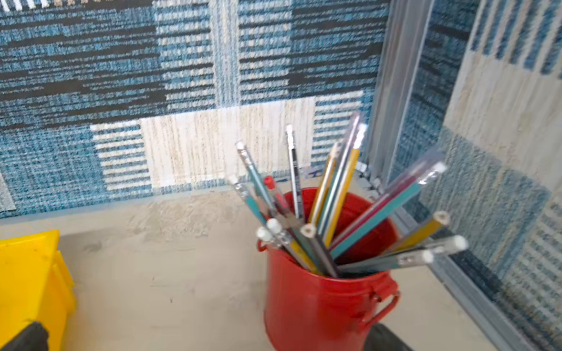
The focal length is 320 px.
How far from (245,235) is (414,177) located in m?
0.215

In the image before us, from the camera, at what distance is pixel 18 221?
403 millimetres

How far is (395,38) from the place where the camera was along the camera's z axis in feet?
1.483

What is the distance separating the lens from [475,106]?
40.0 cm

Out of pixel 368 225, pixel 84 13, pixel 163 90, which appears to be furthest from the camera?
pixel 163 90

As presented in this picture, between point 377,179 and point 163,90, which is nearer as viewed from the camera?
point 163,90

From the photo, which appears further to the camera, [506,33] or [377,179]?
[377,179]

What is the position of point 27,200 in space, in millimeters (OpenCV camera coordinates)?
(-382, 36, 416)

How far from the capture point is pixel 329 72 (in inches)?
18.71

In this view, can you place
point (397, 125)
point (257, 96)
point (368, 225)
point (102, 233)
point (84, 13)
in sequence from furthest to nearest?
point (397, 125) > point (257, 96) > point (102, 233) > point (84, 13) > point (368, 225)

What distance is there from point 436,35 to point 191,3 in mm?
295

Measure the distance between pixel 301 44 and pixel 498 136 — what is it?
0.764 feet

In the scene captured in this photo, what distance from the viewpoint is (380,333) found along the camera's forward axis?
0.322ft

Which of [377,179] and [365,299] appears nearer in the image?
[365,299]

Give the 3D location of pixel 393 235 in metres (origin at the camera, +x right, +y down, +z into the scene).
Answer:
(0.077, 0.040, 0.260)

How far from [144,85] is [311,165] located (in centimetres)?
28.6

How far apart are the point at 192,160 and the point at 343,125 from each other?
0.237 metres

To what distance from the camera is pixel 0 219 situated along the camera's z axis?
0.409 meters

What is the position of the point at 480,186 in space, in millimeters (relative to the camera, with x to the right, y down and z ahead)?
(208, 10, 412)

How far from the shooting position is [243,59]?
1.397ft

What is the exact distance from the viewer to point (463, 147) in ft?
1.387

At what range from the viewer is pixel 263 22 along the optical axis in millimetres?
411

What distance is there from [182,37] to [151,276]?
27.4cm
